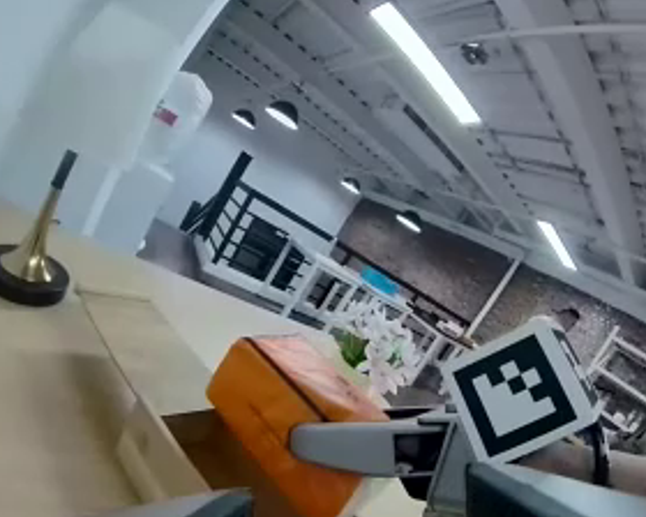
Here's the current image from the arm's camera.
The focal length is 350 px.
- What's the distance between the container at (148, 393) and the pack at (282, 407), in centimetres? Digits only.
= 14.0
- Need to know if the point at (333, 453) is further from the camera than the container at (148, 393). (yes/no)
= No
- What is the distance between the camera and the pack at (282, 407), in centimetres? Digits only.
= 22.5
